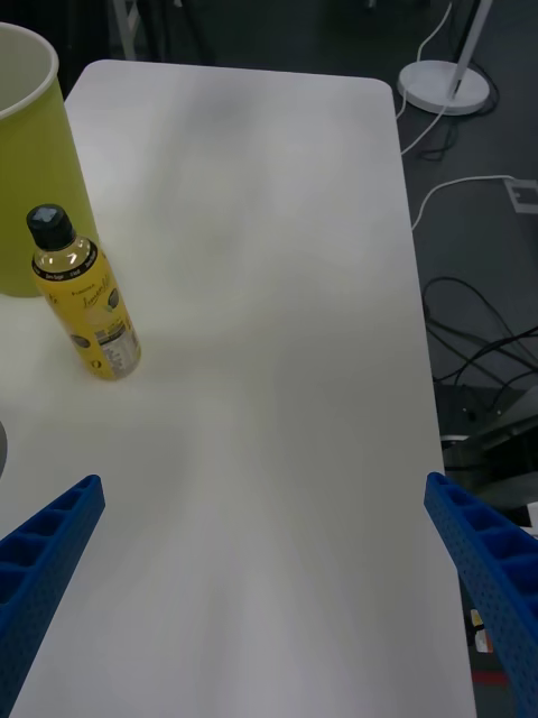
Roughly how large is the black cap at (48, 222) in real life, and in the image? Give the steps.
Real span ≈ 3.5 cm
Opposite edges: (41, 206), (60, 248)
Apparent span = √((60 − 41)² + (248 − 206)²) = 46 px
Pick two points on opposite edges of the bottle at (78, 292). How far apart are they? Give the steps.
Real span ≈ 5.9 cm
Opposite edges: (53, 308), (111, 272)
Apparent span = √((111 − 53)² + (308 − 272)²) = 68 px
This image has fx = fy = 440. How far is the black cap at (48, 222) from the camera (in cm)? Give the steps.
Distance from the camera = focal length × real span / apparent span = 440 × 3.5 / 46 = 33.5 cm
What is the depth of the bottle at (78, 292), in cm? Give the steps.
Distance from the camera = focal length × real span / apparent span = 440 × 5.9 / 68 = 38.2 cm
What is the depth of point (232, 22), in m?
2.68
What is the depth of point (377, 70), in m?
2.42
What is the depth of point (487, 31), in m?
2.76
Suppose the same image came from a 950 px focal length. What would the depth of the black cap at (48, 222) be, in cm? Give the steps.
Distance from the camera = focal length × real span / apparent span = 950 × 3.5 / 46 = 72.3 cm
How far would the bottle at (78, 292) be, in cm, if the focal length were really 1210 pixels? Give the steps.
Distance from the camera = focal length × real span / apparent span = 1210 × 5.9 / 68 = 105.0 cm
